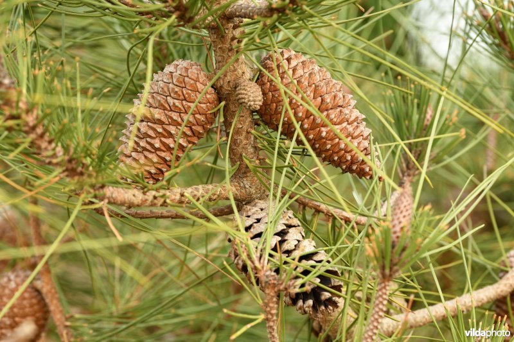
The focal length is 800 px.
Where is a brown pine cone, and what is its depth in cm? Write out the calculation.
Location: (324, 102)
Endpoints: (265, 56), (371, 174)
Span in pixels = √((371 - 265)² + (174 - 56)²) = 159 px
Actual span ≈ 10.2 cm
Distance from the camera = focal length · actual span / span in pixels = 800 · 10.2 / 159 = 51.3 cm
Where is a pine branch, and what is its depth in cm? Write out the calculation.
Location: (180, 194)
Endpoints: (96, 197), (258, 187)
Span in pixels = √((258 - 96)² + (197 - 187)²) = 162 px
Actual span ≈ 9.8 cm
Distance from the camera = focal length · actual span / span in pixels = 800 · 9.8 / 162 = 48.4 cm
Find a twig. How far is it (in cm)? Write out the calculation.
Location: (169, 213)
Endpoints: (98, 213), (233, 212)
Span in pixels = √((233 - 98)² + (213 - 212)²) = 135 px
Actual span ≈ 8.8 cm
Distance from the camera = focal length · actual span / span in pixels = 800 · 8.8 / 135 = 52.1 cm
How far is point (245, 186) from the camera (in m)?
0.525
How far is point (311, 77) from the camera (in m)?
0.508
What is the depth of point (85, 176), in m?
0.443
